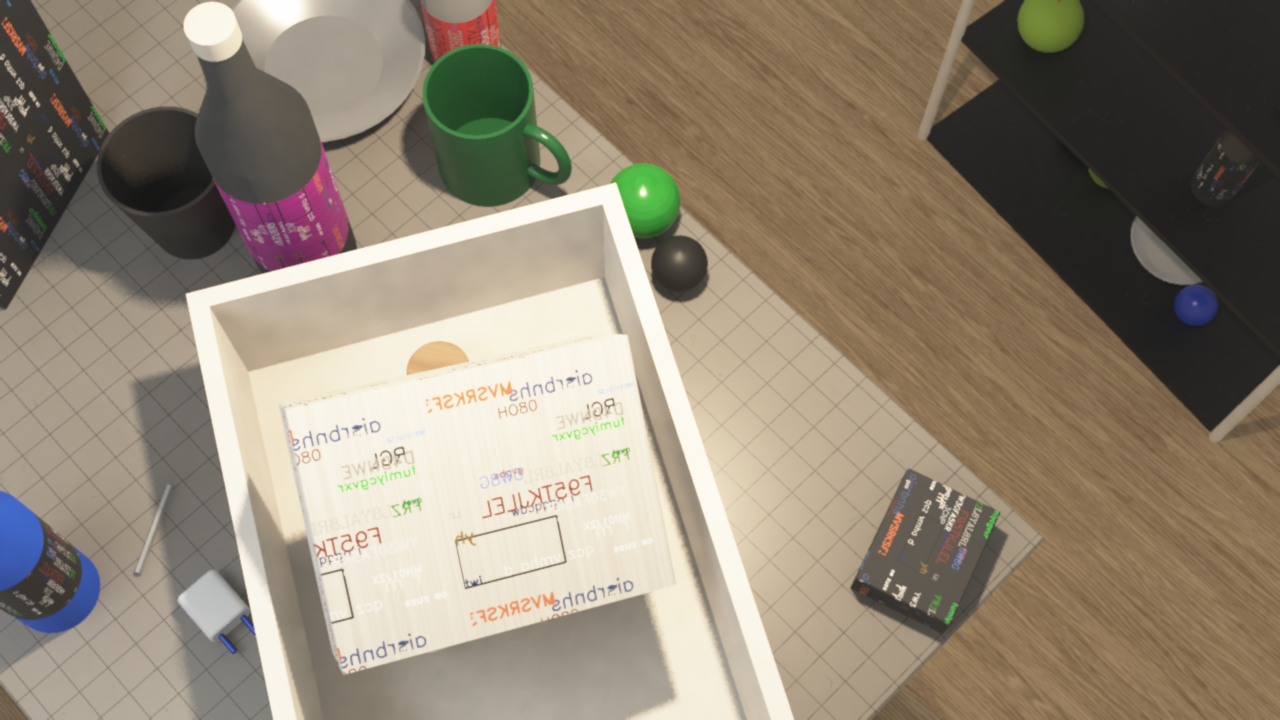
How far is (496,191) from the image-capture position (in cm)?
118.0

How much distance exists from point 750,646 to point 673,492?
18.4 centimetres

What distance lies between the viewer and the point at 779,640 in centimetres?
107.3

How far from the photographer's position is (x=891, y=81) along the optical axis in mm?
2328

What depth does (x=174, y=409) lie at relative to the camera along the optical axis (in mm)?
1135

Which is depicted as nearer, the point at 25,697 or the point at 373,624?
the point at 373,624

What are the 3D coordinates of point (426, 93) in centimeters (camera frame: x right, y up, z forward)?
(-15.4, 19.3, 112.1)

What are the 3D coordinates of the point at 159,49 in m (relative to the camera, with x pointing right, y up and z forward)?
(-0.389, 0.251, 1.254)

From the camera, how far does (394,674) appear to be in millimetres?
1059

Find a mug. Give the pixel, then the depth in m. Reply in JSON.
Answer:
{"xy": [484, 106], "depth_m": 1.211}

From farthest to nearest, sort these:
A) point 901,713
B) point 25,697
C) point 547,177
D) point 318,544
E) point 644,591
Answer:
point 901,713
point 547,177
point 25,697
point 644,591
point 318,544

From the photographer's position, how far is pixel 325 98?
123.3 cm

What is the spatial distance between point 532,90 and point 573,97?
1206 millimetres

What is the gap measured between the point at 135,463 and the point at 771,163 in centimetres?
133.1

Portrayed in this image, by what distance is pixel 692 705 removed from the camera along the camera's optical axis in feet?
3.454

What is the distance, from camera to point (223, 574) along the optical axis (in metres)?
1.088

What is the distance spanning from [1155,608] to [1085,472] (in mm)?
199

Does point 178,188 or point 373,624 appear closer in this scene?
point 373,624

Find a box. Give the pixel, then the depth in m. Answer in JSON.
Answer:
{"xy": [477, 498], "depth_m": 0.936}
